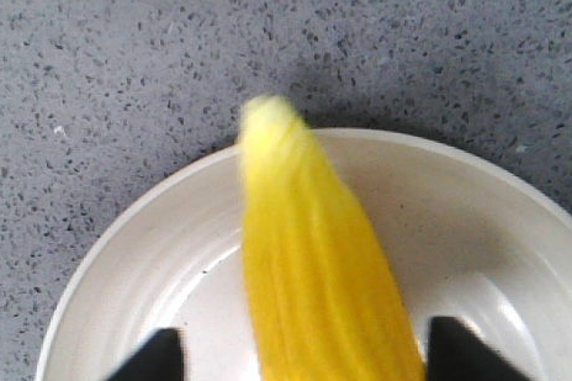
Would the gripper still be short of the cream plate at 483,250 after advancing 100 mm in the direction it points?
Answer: no
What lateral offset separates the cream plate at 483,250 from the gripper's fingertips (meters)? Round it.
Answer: right by 0.06 m
